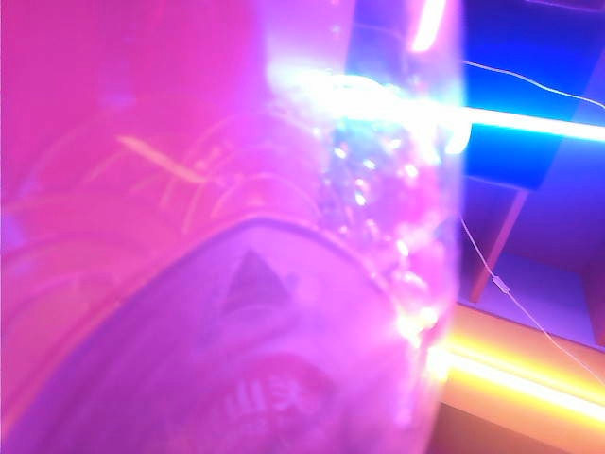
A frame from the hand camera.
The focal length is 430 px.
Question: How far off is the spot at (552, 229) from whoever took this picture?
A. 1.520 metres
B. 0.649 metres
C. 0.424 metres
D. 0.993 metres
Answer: A. 1.520 metres

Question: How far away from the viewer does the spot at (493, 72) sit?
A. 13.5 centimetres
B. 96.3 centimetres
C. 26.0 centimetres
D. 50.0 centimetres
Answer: B. 96.3 centimetres

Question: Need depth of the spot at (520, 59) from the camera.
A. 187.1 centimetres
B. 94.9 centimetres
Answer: B. 94.9 centimetres

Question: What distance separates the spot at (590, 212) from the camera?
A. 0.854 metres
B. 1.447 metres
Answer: B. 1.447 metres

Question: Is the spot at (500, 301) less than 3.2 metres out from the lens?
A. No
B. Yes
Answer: B. Yes

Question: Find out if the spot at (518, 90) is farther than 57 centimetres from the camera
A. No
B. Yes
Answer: B. Yes

